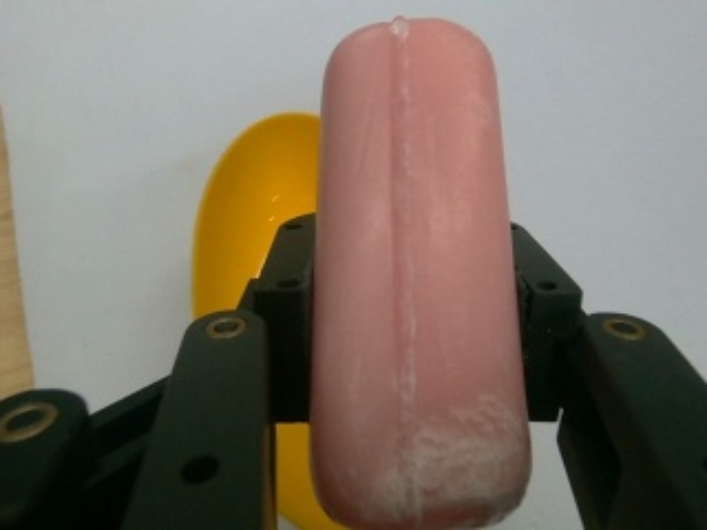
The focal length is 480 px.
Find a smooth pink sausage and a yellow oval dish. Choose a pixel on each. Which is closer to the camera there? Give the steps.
Smooth pink sausage: at (420, 427), depth ≈ 6.8 cm
Yellow oval dish: at (261, 188), depth ≈ 16.0 cm
Comparison: 6.8 < 16.0
Closer to the camera: smooth pink sausage
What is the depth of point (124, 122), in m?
0.217
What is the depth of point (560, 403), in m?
0.084
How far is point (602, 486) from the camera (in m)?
0.069
